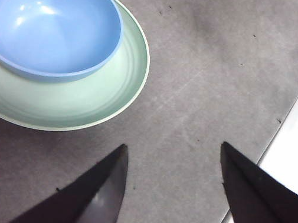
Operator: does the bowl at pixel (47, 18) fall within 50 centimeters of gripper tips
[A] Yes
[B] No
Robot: A
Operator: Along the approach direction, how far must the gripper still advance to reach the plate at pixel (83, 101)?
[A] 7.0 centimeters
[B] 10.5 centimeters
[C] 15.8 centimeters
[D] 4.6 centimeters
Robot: C
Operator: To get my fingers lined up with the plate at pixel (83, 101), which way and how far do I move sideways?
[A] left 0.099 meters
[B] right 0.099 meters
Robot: A
